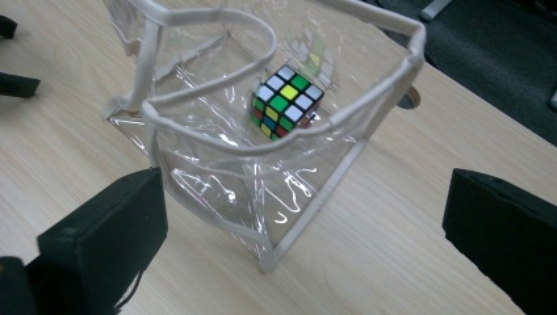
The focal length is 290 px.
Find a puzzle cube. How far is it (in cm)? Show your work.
Pixel: (287, 97)
Edges: (264, 132), (303, 77)
Apparent size = √((303 - 264)² + (132 - 77)²) = 67 px
True size ≈ 7.5 cm
Depth = focal length · true size / apparent size = 290 · 7.5 / 67 = 32.5 cm
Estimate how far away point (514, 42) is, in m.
1.516
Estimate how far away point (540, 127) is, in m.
1.283
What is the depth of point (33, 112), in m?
0.307
